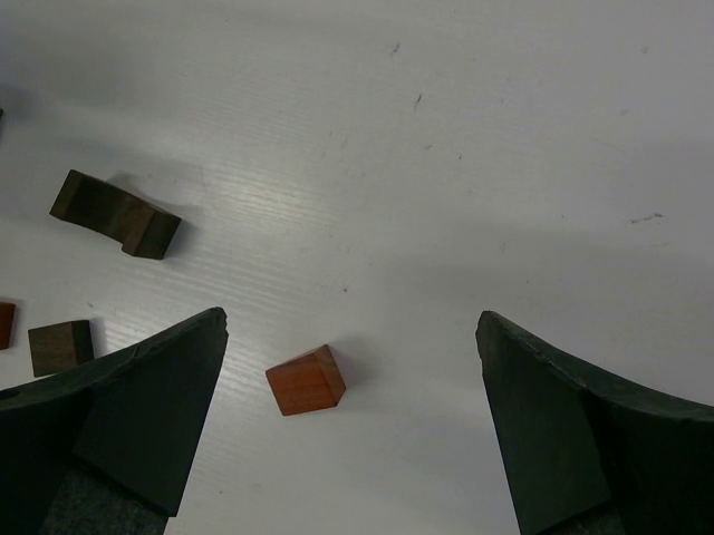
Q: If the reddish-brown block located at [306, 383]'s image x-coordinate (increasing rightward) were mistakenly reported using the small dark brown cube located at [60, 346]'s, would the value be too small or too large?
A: Too small.
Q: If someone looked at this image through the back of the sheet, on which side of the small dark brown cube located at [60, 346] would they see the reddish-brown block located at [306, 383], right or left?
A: Left.
